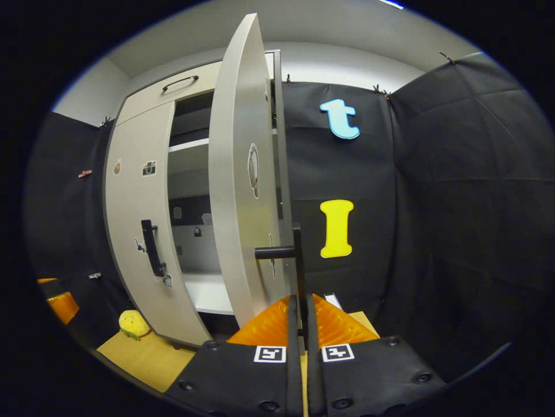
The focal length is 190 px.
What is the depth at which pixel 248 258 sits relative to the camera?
3.52 inches

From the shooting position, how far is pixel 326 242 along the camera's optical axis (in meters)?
0.679

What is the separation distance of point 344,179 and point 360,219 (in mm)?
188

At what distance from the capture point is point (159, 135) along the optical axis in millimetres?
262

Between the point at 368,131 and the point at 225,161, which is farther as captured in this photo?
the point at 368,131

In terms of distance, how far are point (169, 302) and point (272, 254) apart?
0.307 meters

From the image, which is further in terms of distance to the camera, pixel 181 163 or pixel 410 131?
pixel 410 131

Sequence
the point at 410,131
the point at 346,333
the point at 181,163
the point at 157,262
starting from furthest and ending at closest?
the point at 410,131, the point at 181,163, the point at 157,262, the point at 346,333

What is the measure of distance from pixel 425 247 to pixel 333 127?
63.5 cm

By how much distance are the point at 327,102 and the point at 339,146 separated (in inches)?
9.53

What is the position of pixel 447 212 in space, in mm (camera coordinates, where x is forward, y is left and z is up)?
(407, -539, -11)

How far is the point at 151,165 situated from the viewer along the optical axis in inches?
10.33

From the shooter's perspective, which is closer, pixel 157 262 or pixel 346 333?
pixel 346 333

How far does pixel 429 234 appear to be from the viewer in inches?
19.40

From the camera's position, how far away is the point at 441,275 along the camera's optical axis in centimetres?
40.1

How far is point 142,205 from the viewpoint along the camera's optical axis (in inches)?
10.28

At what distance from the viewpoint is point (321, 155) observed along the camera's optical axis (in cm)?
66.1

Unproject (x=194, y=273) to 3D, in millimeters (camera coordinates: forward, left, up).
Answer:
(486, 253, -216)

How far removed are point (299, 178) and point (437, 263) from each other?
0.620 metres

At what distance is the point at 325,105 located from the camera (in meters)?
0.640

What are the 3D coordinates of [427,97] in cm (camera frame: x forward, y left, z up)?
(38.9, -53.4, 48.3)

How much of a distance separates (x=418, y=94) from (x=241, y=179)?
0.822 m

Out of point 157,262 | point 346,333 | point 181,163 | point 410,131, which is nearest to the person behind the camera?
point 346,333
